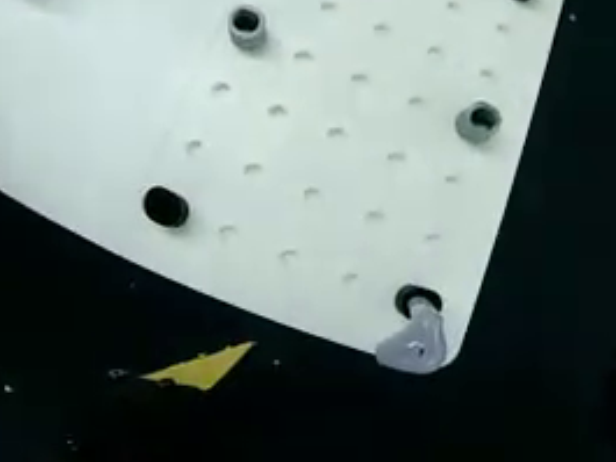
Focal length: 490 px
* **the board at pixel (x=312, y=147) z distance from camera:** 15.0 centimeters
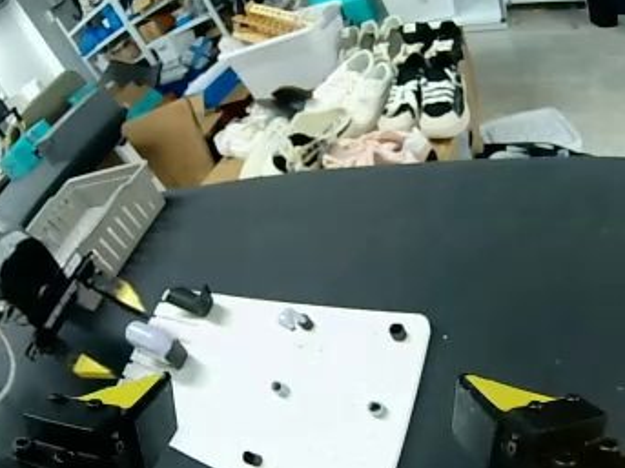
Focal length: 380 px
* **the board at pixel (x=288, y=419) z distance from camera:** 26.4 centimeters
